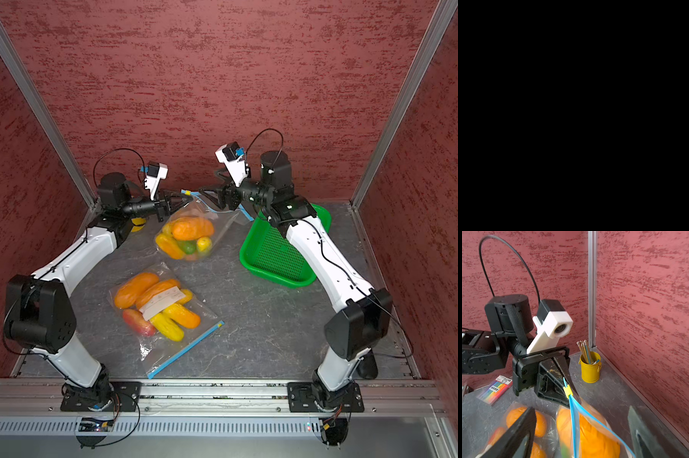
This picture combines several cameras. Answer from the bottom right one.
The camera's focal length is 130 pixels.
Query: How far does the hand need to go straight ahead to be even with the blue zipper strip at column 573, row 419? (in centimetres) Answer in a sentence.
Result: I'd say 3.8 cm.
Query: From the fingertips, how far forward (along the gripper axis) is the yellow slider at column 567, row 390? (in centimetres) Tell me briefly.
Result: Roughly 6.7 cm ahead of the tips.
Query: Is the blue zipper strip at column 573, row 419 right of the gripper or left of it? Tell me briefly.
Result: Left, as far as I can tell.
